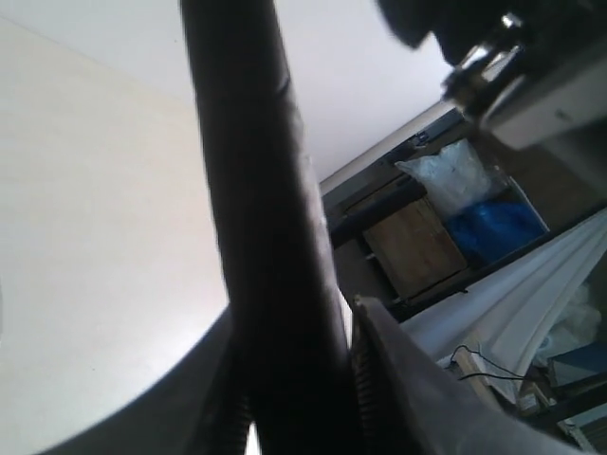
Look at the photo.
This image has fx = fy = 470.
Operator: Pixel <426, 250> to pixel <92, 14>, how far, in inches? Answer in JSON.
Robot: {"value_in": 114.5}
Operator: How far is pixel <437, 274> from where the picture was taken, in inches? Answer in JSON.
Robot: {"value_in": 123.1}
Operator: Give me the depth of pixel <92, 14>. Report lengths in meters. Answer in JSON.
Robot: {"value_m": 0.526}
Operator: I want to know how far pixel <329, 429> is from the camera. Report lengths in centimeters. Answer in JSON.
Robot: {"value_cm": 7.9}
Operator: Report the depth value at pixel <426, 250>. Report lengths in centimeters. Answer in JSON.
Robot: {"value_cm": 317.7}
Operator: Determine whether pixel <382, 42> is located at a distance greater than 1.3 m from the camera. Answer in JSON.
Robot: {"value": false}
